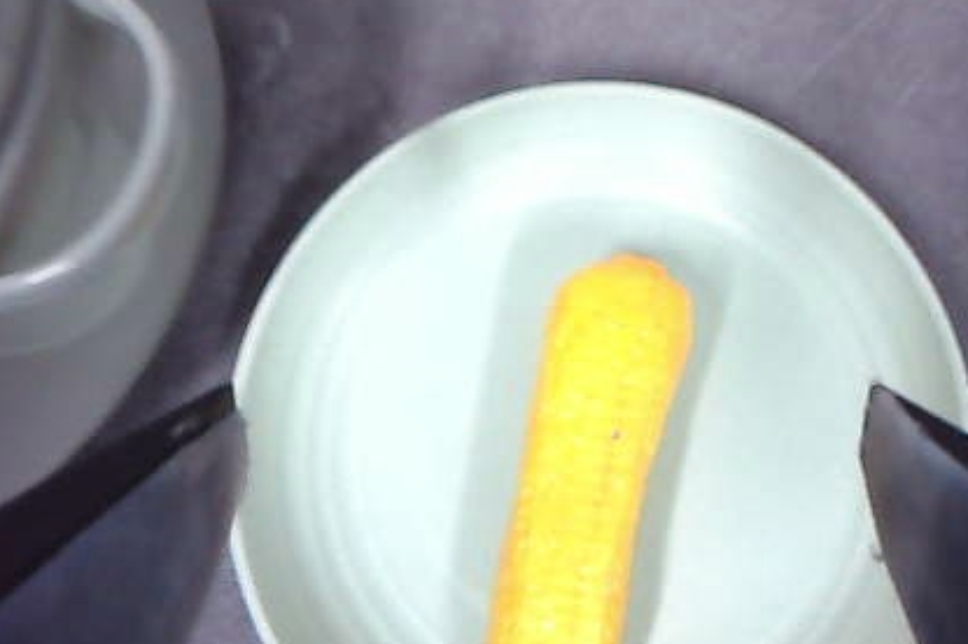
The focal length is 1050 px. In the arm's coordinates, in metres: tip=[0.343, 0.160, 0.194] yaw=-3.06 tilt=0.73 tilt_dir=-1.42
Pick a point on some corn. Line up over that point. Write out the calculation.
Corn: at (584, 519)
Spot straight below the gripper: (580, 503)
Offset right in the image ≈ 0.001 m
Offset up in the image ≈ -0.004 m
Image right, in the arm's axes = (cos(yaw), sin(yaw)) = (cos(-3.06), sin(-3.06)) = (-0.997, -0.082)
Image up, in the arm's axes = (-sin(yaw), cos(yaw)) = (0.082, -0.997)
Move = offset right × image right + offset up × image up = 0.001 × (-0.997, -0.082) + (-0.004) × (0.082, -0.997) = (-0.001, 0.004) m
Target = tip + move = (0.343, 0.160) + (-0.001, 0.004) = (0.342, 0.164) m
Distance to move = √((-0.001)² + 0.004²) = 0.004 m
Lined up before the move (within 0.02 m)? 0.004 < 0.02, so yes
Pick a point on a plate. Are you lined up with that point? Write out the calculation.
Plate: at (376, 355)
Spot straight below the gripper: (580, 503)
Offset right in the image ≈ -0.062 m
Offset up in the image ≈ 0.045 m
Image right, in the arm's axes = (cos(yaw), sin(yaw)) = (cos(-3.06), sin(-3.06)) = (-0.997, -0.082)
Image up, in the arm's axes = (-sin(yaw), cos(yaw)) = (0.082, -0.997)
Move = offset right × image right + offset up × image up = -0.062 × (-0.997, -0.082) + 0.045 × (0.082, -0.997) = (0.066, -0.040) m
Target = tip + move = (0.343, 0.160) + (0.066, -0.040) = (0.409, 0.120) m
Distance to move = √(0.066² + (-0.040)²) = 0.077 m
Lined up (within 0.02 m)? 0.077 ≥ 0.02, so no
